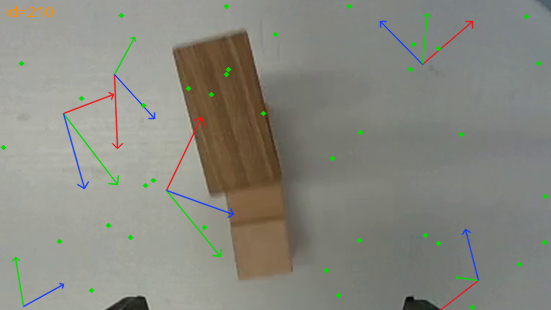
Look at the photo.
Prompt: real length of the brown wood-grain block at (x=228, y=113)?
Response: It measures roughly 0.060m.

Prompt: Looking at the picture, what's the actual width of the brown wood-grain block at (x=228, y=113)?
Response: It measures about 0.030m.

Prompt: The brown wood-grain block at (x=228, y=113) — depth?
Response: It's roughly 0.224m from the lens.

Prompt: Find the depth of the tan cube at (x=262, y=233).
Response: 0.304m from the camera.

